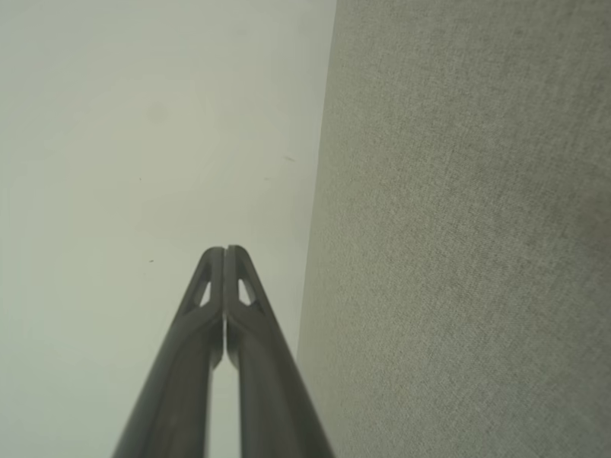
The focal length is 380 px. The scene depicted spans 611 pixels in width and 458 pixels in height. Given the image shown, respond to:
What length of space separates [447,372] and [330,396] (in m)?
0.197

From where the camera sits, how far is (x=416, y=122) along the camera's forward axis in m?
0.228

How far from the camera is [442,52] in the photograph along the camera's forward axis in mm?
207

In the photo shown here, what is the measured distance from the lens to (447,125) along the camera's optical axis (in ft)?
0.667

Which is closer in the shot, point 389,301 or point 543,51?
point 543,51

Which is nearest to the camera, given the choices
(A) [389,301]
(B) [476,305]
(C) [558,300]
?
(C) [558,300]

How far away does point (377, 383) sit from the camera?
10.89 inches

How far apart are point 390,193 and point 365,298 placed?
0.280 feet

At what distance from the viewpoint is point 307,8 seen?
494mm

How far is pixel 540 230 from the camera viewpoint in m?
0.156

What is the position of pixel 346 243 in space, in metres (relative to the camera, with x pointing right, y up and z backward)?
(0.034, -0.012, -0.332)

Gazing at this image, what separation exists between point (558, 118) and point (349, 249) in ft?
0.631

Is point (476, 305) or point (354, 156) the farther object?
point (354, 156)

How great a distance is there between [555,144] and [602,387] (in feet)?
0.275

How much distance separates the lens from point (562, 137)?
147 mm

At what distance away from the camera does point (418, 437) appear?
0.228m

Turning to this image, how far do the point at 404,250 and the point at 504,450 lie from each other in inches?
4.40

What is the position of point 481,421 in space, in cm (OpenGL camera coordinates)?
(8.1, -9.0, -18.3)

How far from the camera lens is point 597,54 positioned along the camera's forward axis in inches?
5.28

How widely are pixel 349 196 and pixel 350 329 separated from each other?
0.111 metres

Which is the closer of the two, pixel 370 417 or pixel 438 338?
pixel 438 338

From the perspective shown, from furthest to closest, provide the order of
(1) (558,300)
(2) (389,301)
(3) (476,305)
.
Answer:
(2) (389,301) > (3) (476,305) > (1) (558,300)

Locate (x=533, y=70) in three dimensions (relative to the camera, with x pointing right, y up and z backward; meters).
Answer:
(0.084, 0.059, -0.157)
